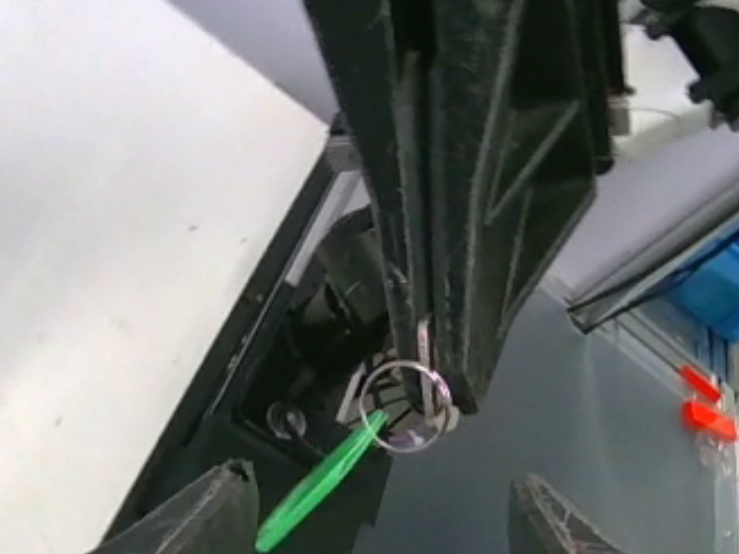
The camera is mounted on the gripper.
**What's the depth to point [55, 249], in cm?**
59.9

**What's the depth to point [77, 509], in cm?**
50.6

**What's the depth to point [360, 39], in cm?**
18.2

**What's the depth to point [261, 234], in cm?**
72.2

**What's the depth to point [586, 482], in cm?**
78.8

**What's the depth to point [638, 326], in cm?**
99.3

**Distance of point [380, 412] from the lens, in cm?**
17.2

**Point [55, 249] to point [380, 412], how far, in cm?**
47.7

